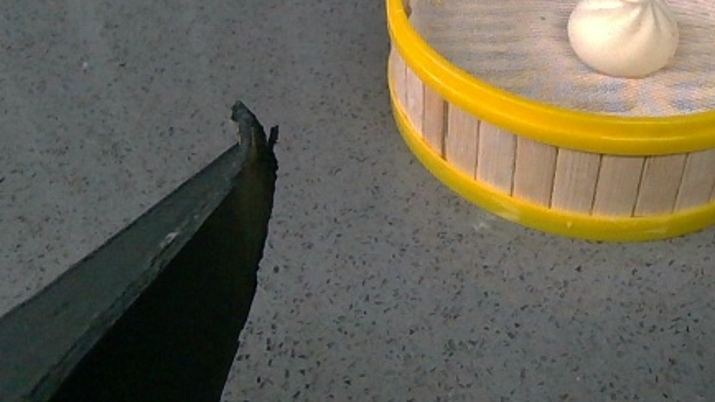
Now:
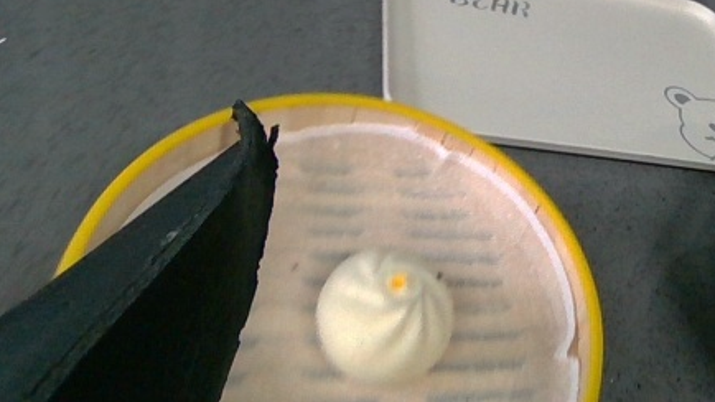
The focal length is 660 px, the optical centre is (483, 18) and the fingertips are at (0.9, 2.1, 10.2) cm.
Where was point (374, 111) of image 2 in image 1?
out of view
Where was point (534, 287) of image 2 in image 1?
out of view
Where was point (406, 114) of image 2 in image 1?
out of view
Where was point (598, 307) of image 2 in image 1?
out of view
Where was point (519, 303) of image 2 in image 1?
out of view
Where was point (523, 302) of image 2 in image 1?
out of view
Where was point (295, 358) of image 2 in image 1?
[558, 62]
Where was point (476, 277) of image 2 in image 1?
[691, 21]
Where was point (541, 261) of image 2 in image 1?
out of view
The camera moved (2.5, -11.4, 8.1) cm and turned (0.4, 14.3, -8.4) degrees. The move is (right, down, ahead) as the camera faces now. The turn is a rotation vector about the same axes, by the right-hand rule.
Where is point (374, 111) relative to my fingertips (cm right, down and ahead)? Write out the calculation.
Match in image 1: out of view, so can't triangulate
Estimated depth ≈ 36.0 cm
Right of the camera = (x - centre x) * depth / focal length = (374 - 483) * 36.0 / 660 = -5.9 cm
Down from the camera = (y - centre y) * depth / focal length = (111 - 18) * 36.0 / 660 = 5.1 cm
From the fingertips = (right, down, depth) - fingertips = (-5.9, 5.1, 36.0) - (0.9, 2.1, 10.2) = (-6.8, 3.0, 25.8) cm
Is that point where the fingertips would close? no
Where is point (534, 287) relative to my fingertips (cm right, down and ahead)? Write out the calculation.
Match in image 1: out of view, so can't triangulate
Estimated depth ≈ 32.2 cm
Right of the camera = (x - centre x) * depth / focal length = (534 - 483) * 32.2 / 660 = 2.5 cm
Down from the camera = (y - centre y) * depth / focal length = (287 - 18) * 32.2 / 660 = 13.1 cm
From the fingertips = (right, down, depth) - fingertips = (2.5, 13.1, 32.2) - (0.9, 2.1, 10.2) = (1.6, 11.0, 22.0) cm
Is that point where the fingertips would close? no
